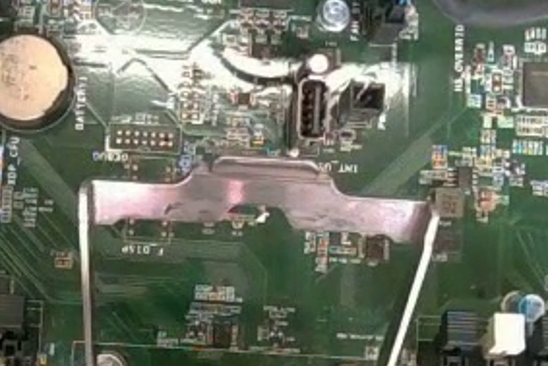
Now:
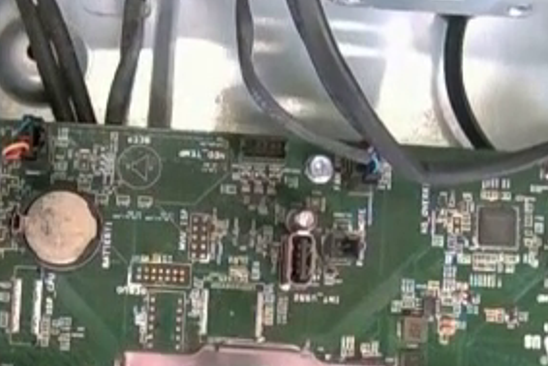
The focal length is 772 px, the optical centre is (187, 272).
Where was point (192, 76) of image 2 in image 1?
out of view
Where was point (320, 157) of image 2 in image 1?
[334, 1]
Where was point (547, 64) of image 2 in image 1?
out of view
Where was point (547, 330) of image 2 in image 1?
out of view
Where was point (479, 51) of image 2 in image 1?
out of view
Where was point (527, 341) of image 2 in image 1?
out of view
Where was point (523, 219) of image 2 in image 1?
out of view
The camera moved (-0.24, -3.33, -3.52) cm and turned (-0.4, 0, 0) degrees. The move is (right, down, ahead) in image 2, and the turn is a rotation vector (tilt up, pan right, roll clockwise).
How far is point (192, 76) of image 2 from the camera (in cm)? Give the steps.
Match in image 1: out of view, so can't triangulate
Estimated depth ≈ 23.3 cm
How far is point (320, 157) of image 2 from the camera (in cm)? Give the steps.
Match in image 1: (334, 1)
Lens distortion: small
With the camera's turn undone = (334, 1) rotated by (0.4, 0, 0) degrees = (334, -5)
Shift in y = -5 - 157 = -162 px
Pixels from centre = -5 - 272 = -277 px
Depth = (focal length * move down - pixels from centre * move ahead) / shift = (772 * (-3.33) - (-277) * (-3.52)) / (-162) = (-2570.76 - 975.04) / (-162) = -3545.8 / (-162) = 21.9 cm
